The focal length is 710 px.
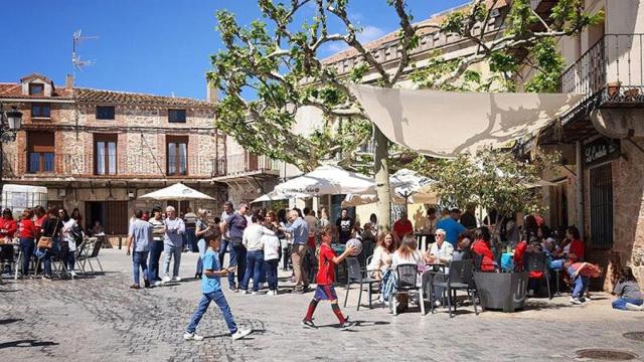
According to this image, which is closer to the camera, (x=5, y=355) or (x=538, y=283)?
(x=5, y=355)

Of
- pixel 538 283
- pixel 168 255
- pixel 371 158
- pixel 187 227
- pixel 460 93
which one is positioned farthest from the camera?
pixel 187 227

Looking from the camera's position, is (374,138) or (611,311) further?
(374,138)

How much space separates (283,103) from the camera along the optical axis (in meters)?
16.0

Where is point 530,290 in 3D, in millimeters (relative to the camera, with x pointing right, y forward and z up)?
(3711, 12586, -1940)

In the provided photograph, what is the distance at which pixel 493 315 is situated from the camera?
409 inches

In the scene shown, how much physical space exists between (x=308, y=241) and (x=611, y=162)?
5.99m

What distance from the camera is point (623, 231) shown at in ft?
40.5

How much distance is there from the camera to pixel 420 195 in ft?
60.1

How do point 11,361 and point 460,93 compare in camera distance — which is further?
point 460,93

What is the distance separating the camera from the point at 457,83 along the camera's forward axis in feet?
75.4

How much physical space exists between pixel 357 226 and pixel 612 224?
668cm

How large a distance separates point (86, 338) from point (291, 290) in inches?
221

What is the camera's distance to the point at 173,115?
38750 millimetres

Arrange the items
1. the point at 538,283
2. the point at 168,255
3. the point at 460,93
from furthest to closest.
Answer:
the point at 168,255 → the point at 538,283 → the point at 460,93

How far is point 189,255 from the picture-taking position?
25.8 metres

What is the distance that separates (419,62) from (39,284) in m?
16.5

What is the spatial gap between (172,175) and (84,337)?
30281 millimetres

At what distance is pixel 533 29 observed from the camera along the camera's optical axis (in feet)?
57.1

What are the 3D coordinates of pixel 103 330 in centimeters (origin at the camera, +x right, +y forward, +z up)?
(-287, 927, -196)

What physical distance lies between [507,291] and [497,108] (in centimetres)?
275

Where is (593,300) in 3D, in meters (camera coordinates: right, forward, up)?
(4.55, 11.88, -2.00)

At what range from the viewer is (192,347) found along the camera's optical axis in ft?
26.3
